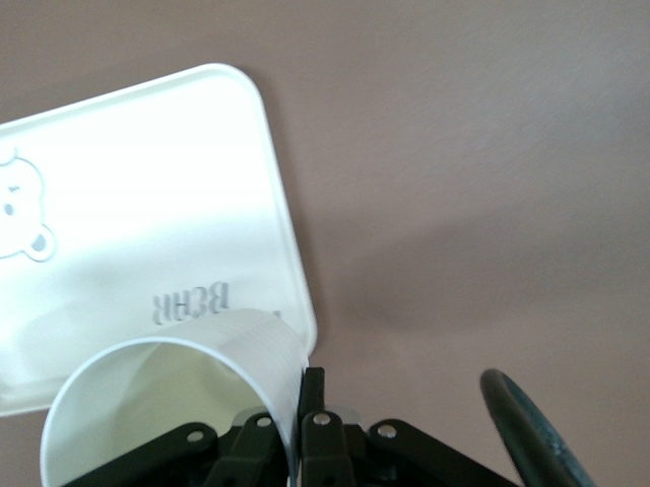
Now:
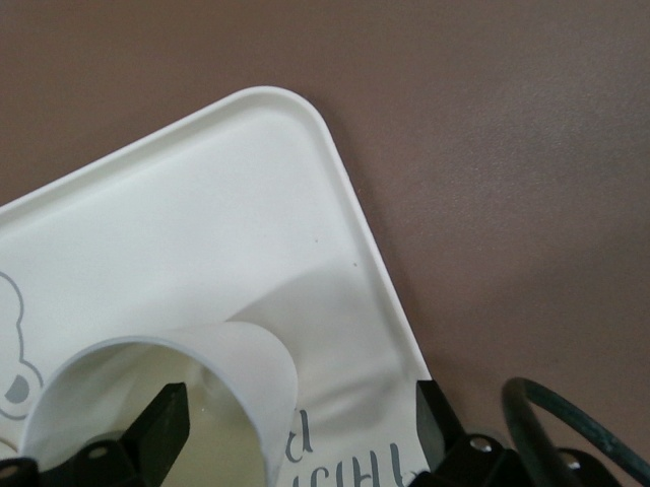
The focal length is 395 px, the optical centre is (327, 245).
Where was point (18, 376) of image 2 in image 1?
[40, 235]
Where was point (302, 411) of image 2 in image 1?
[223, 285]
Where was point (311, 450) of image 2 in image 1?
[225, 310]
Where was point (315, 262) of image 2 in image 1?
[244, 192]
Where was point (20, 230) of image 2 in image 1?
[44, 134]
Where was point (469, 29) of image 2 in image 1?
[373, 48]
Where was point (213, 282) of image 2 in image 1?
[176, 194]
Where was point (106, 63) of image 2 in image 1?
[113, 18]
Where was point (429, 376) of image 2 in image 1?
[302, 276]
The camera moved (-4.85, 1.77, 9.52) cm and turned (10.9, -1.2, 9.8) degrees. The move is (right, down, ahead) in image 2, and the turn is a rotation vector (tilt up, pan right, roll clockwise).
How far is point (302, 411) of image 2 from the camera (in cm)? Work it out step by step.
Match in image 1: (223, 285)
Lens distortion: small
With the camera's turn undone = (223, 285) rotated by (-10.9, 1.2, -9.8) degrees = (243, 380)
Disparity in x = 243 − 302 = -59 px
Pixels from centre = 243 − 327 = -84 px
Depth = (focal length × move right − pixels from centre × move ahead) ÷ disparity = (395 × (-4.85) − (-84) × 9.52) ÷ (-59) = (-1915.75 − (-799.68)) ÷ (-59) = -1116.07 ÷ (-59) = 18.9 cm
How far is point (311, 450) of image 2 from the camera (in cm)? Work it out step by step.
Match in image 1: (225, 310)
Lens distortion: small
With the camera's turn undone = (225, 310) rotated by (-10.9, 1.2, -9.8) degrees = (248, 407)
Disparity in x = 248 − 311 = -63 px
Pixels from centre = 248 − 327 = -79 px
Depth = (focal length × move right − pixels from centre × move ahead) ÷ disparity = (395 × (-4.85) − (-79) × 9.52) ÷ (-63) = (-1915.75 − (-752.08)) ÷ (-63) = -1163.67 ÷ (-63) = 18.5 cm
